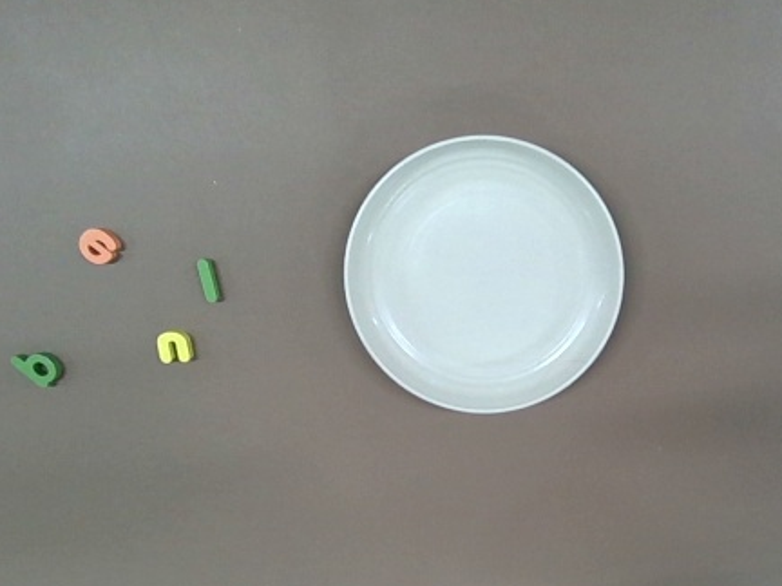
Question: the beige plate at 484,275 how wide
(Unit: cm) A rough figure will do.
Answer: 20 centimetres

